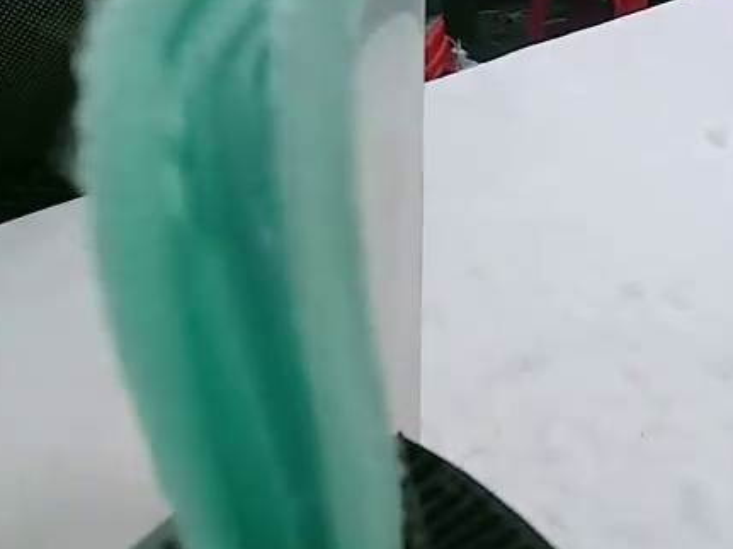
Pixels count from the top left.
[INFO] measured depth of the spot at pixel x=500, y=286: 35.4 cm.
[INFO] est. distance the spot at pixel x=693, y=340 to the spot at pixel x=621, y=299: 3.6 cm.
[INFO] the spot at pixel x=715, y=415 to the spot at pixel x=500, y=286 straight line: 10.8 cm.
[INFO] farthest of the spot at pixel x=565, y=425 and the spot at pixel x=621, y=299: The spot at pixel x=621, y=299.
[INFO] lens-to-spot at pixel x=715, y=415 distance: 28.2 cm.
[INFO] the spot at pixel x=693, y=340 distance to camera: 31.1 cm.
